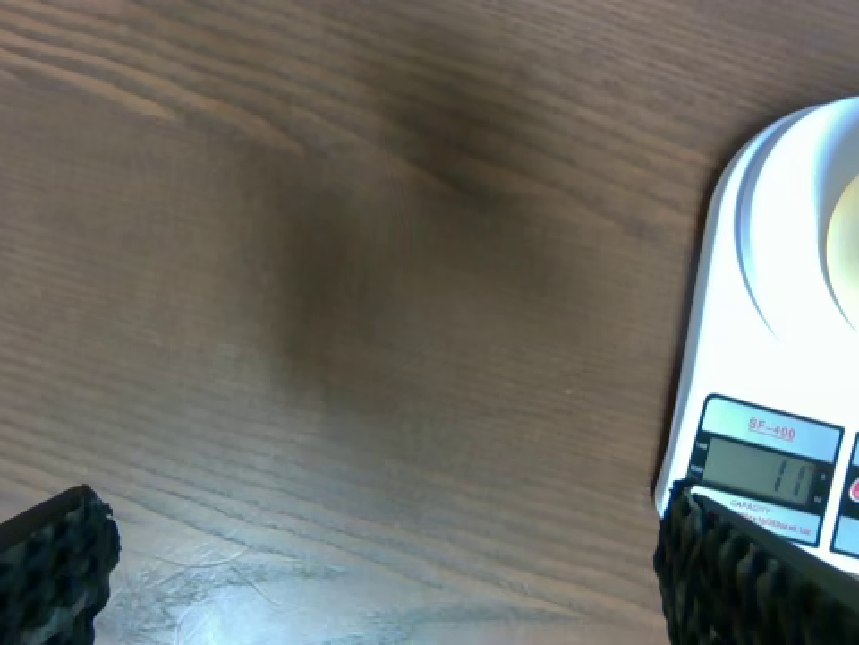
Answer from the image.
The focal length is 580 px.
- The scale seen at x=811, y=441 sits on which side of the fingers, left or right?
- right
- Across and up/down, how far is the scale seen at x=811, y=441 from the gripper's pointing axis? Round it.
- 19 cm to the right, then 9 cm down
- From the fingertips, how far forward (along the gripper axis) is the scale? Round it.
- around 14 cm
